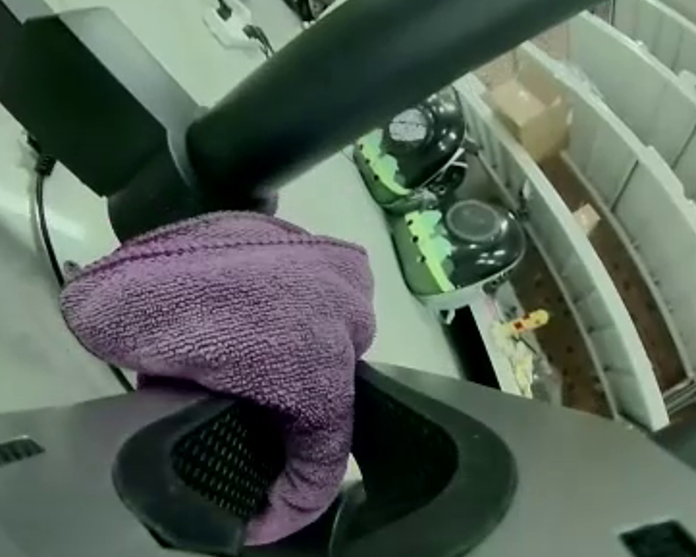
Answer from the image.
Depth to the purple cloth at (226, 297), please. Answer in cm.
7.8cm.
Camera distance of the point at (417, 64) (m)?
0.078m.
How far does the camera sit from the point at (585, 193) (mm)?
1400mm.
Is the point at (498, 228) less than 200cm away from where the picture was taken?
Yep.
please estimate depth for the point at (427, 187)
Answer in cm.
101.8cm.
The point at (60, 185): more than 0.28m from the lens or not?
Nope.
